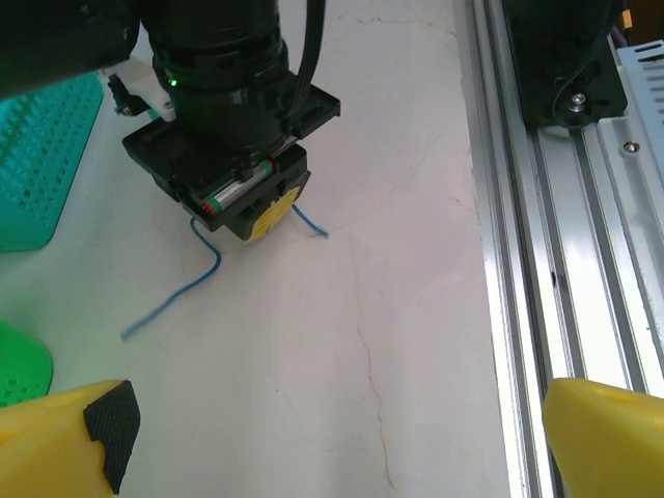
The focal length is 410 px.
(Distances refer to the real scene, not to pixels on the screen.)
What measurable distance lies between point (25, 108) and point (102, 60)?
0.238m

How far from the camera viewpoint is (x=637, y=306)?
0.244 metres

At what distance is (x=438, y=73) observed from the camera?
0.355 meters

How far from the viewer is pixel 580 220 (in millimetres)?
274

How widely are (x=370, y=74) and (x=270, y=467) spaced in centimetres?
32.5

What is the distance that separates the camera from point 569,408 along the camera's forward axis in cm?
8.5

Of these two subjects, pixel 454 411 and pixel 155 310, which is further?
pixel 155 310

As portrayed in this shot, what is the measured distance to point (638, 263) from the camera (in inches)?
10.02

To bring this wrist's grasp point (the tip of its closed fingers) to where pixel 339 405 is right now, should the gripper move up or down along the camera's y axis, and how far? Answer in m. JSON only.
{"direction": "down", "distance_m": 0.063}

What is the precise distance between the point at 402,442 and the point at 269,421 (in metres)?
0.084

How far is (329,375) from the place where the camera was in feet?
0.868

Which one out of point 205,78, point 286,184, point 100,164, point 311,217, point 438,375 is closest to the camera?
point 205,78

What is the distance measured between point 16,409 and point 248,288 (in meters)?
0.225

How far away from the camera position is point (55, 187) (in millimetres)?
358

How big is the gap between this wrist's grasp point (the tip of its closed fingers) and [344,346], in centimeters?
17.9

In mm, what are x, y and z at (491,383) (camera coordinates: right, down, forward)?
(95, 81, 243)

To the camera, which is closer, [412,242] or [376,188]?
[412,242]

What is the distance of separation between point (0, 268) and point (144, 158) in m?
0.264

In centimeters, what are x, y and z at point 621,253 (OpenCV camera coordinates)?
(18.6, 0.3, 25.9)

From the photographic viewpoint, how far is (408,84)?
1.170 ft

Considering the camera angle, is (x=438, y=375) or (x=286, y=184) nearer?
(x=286, y=184)

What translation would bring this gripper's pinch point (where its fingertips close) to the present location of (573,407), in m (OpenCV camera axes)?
(0.048, -0.002, -0.010)

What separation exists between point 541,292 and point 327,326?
14.0 cm

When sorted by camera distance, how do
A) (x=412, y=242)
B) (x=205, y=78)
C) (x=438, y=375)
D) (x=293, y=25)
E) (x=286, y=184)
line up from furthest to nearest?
1. (x=293, y=25)
2. (x=412, y=242)
3. (x=438, y=375)
4. (x=286, y=184)
5. (x=205, y=78)

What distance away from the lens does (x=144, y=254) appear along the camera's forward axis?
0.334 meters

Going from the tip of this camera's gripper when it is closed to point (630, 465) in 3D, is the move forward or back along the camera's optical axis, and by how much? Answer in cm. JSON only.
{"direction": "back", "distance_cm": 2.5}

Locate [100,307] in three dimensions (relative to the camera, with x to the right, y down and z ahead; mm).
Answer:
(-184, 47, 321)
